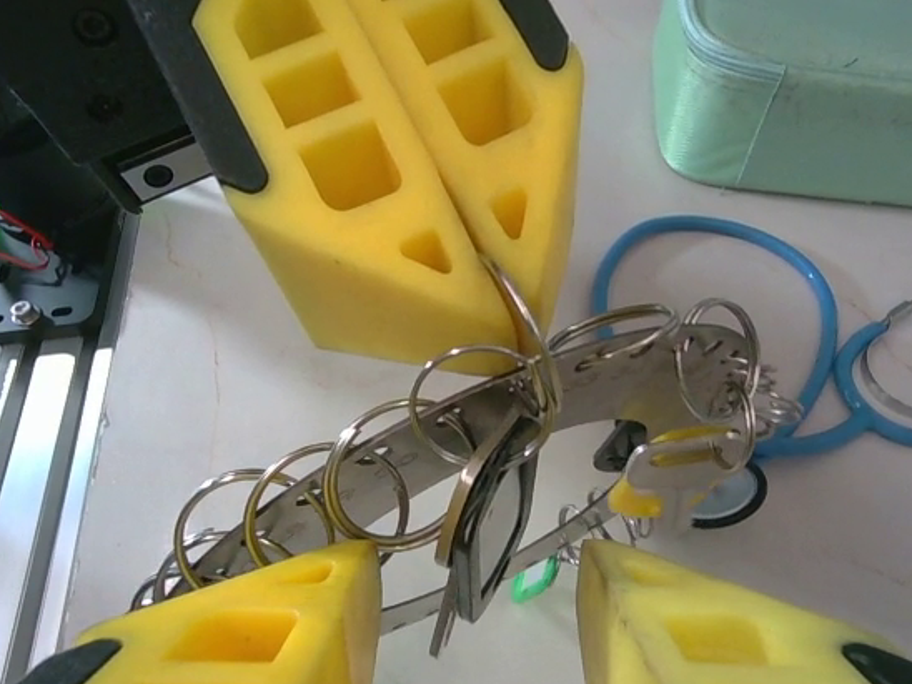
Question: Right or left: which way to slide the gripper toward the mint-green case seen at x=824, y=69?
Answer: Hmm, right.

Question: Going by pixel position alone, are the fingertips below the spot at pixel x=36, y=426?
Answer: Yes.

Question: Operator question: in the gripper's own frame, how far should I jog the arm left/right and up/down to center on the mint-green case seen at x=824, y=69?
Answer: Shift 19.1 centimetres right and 4.5 centimetres up.

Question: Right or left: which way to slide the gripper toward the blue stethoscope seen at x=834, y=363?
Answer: Hmm, right.

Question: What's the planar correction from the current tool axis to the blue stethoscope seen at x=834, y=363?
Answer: Shift 18.6 centimetres right and 9.2 centimetres down.

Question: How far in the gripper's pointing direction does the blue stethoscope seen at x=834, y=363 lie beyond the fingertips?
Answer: Roughly 23.1 centimetres.

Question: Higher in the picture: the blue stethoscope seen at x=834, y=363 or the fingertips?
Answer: The blue stethoscope seen at x=834, y=363 is higher in the picture.

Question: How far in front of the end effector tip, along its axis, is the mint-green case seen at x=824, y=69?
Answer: 32.1 centimetres along the approach axis.

